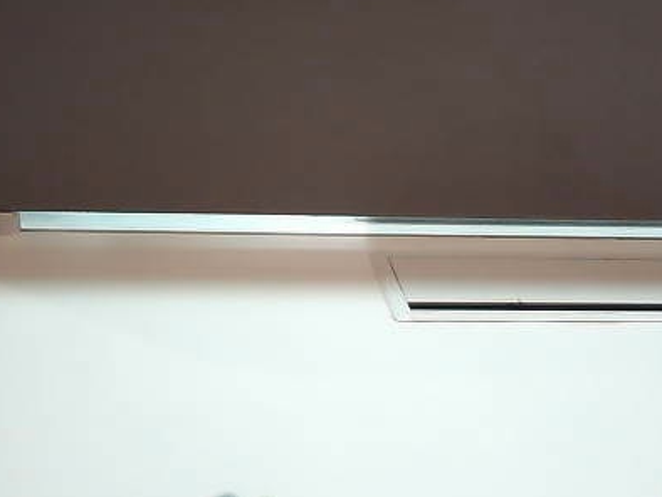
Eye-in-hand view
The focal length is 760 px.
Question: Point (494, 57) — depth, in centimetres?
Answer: I'd estimate 60.1 cm.

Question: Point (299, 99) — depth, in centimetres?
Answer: I'd estimate 60.3 cm.

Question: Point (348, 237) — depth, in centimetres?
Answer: I'd estimate 67.0 cm.

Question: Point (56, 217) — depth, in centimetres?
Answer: I'd estimate 65.1 cm.

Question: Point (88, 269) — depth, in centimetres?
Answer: I'd estimate 58.3 cm.

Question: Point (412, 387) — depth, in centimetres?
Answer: I'd estimate 46.2 cm.

